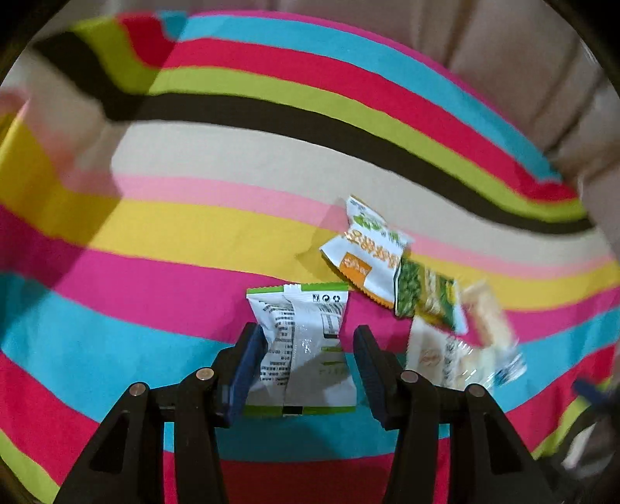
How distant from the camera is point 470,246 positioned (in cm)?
22.0

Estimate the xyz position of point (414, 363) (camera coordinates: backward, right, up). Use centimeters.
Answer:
(-12.1, 6.2, -5.5)

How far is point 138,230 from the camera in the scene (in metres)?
0.136

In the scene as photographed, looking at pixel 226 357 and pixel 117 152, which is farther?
pixel 117 152

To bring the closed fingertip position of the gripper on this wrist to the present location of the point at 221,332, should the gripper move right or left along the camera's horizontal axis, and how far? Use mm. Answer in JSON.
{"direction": "left", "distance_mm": 44}

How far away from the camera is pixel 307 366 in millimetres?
107

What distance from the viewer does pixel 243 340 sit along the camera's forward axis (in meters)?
0.097

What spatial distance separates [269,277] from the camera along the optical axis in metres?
0.140

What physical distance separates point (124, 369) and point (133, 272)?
6.1cm

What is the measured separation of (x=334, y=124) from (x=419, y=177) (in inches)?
4.23

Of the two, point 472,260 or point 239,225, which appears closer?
point 239,225

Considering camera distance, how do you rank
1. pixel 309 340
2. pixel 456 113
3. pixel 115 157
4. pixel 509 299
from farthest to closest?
pixel 456 113 > pixel 509 299 > pixel 115 157 > pixel 309 340

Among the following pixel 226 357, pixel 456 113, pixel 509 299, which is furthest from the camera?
pixel 456 113

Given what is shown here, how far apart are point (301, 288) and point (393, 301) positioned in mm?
66

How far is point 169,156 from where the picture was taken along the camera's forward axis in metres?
0.161

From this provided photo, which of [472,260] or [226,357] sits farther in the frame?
[472,260]

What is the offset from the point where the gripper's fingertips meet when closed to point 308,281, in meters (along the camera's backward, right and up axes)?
(-0.017, 0.001, 0.026)

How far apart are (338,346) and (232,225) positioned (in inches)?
3.92

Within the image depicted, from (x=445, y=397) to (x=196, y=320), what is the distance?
121 mm

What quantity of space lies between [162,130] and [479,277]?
34.1 centimetres

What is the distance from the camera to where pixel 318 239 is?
0.164m

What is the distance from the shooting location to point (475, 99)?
240mm

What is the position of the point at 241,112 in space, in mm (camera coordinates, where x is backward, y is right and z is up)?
(-185, -61, 146)

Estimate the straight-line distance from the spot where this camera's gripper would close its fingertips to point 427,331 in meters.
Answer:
0.077

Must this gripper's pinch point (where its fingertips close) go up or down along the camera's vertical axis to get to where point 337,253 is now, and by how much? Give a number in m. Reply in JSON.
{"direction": "up", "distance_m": 0.044}

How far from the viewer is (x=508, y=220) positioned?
0.877ft

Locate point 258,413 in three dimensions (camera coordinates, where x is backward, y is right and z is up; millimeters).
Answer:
(-98, -23, -70)
